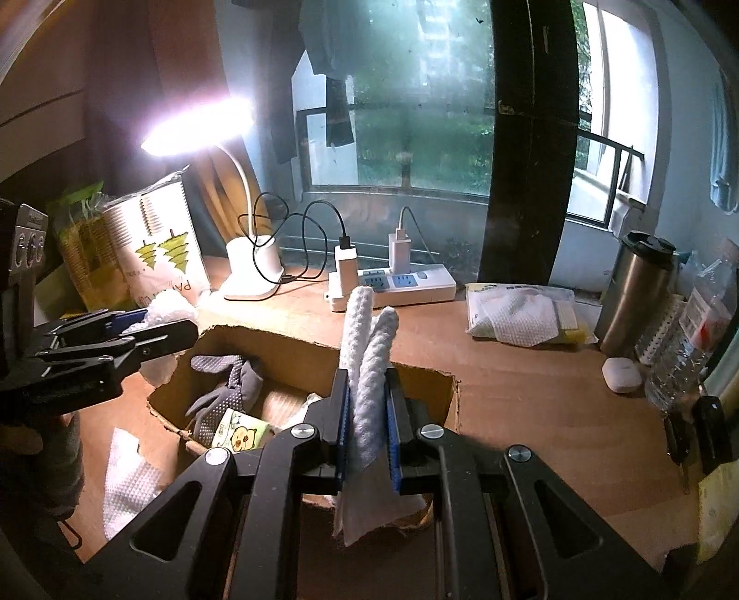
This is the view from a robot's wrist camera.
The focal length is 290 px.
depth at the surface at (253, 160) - 42.9 cm
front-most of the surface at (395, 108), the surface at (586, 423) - the surface at (586, 423)
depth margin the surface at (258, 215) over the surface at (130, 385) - 17.0 cm
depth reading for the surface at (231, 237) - 50.1 cm
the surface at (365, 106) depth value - 42.6 cm
